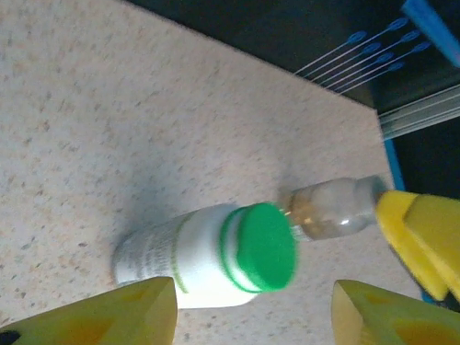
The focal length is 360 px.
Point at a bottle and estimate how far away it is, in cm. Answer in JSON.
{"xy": [226, 253], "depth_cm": 15.4}
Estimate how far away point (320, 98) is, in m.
0.471
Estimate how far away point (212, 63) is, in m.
0.334
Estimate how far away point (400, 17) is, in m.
0.362
